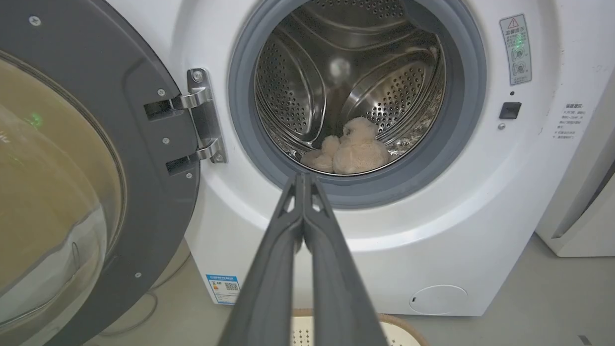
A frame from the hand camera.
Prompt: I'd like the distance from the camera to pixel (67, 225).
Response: About 20.1 cm.

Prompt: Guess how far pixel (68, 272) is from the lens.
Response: About 21.2 cm.

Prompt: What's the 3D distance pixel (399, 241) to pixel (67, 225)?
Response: About 43.4 cm.

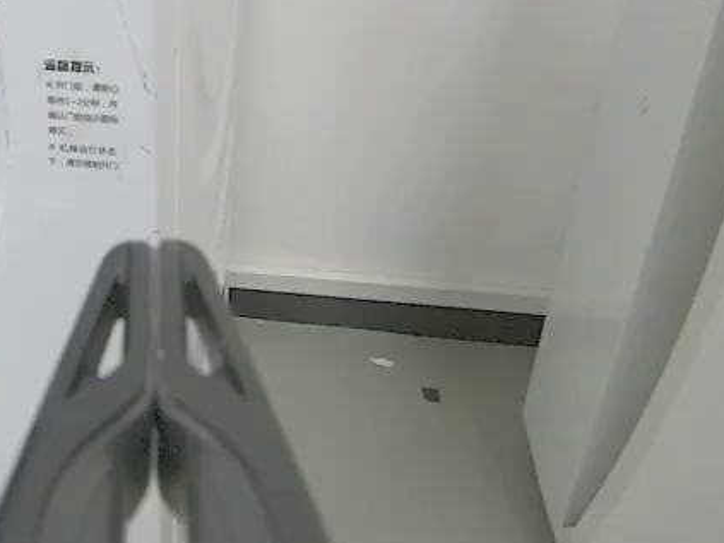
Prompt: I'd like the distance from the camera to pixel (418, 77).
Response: About 85.6 cm.

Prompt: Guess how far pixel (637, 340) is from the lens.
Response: About 64.0 cm.

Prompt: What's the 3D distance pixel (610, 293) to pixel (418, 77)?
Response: About 30.3 cm.

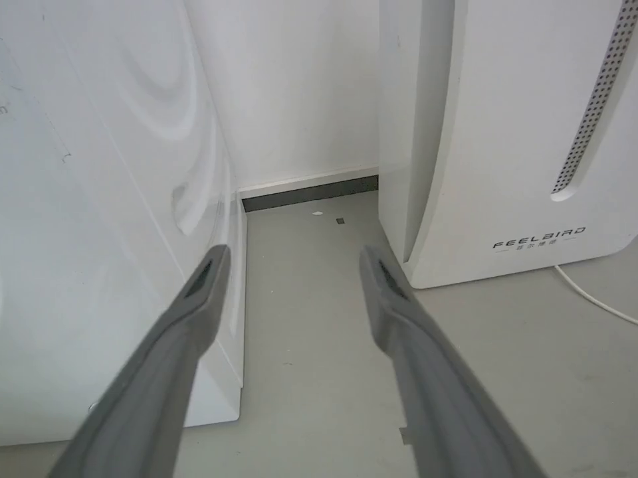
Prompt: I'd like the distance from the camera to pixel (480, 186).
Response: About 43.3 cm.

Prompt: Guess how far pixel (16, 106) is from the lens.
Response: About 14.9 cm.

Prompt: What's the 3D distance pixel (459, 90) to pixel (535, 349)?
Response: About 39.3 cm.

